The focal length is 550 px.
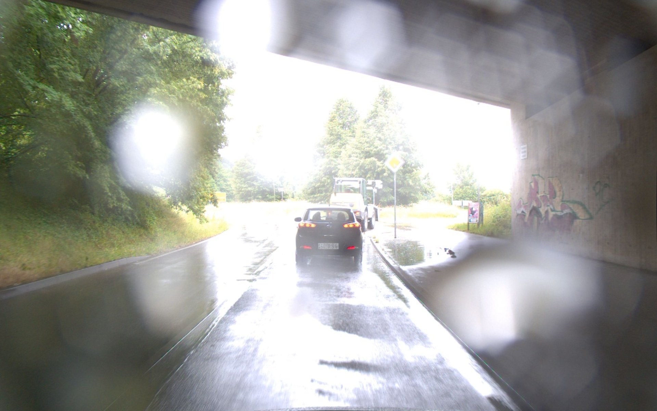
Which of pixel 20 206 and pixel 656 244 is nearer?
pixel 656 244

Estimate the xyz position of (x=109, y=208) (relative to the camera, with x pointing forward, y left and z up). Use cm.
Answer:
(2061, 836, -23)

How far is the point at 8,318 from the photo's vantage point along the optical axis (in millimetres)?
7318

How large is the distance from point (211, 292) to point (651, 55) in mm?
9511

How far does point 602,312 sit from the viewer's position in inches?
275

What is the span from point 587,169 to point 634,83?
257 cm

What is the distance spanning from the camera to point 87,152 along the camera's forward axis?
18816mm

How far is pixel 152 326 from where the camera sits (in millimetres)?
6730

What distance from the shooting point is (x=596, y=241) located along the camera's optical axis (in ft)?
43.2

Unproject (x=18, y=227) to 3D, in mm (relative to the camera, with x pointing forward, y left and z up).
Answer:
(14943, 8535, -648)

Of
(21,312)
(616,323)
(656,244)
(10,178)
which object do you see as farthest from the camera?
(10,178)

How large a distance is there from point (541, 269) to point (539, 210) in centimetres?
555

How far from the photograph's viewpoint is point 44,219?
53.9ft

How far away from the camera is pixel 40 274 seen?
10.1 m

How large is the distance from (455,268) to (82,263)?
8.09 m

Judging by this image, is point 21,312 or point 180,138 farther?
point 180,138

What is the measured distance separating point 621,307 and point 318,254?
7350mm

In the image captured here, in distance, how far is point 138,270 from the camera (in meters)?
12.1

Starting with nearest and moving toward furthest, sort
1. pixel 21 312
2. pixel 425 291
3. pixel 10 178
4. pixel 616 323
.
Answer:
pixel 616 323 < pixel 21 312 < pixel 425 291 < pixel 10 178

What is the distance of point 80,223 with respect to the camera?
17654mm

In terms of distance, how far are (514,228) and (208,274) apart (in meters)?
11.3

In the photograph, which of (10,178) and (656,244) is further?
(10,178)

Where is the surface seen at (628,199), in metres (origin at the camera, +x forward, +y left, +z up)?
(11.82, -6.31, 0.06)
